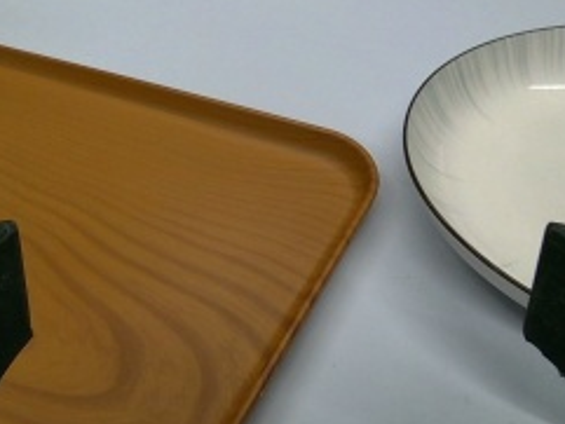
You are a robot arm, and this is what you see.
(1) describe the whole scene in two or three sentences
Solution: A brown tray with a wood-grain pattern and rounded corner fills much of the left side, partly out of frame. To its right is a white round dish with a dark rim and grey streaks, cut off by the right edge. Both rest on a plain pale surface, and the black tips of the gripper show at either side.
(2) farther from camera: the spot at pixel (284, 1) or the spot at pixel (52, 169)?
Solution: the spot at pixel (284, 1)
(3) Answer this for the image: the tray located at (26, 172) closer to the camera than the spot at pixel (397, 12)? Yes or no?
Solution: yes
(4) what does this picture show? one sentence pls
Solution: A brown wood-grain tray and a white dark-rimmed dish sit side by side on a pale surface, with black gripper fingers at the left and right edges.
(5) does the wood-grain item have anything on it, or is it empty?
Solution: the visible part is empty
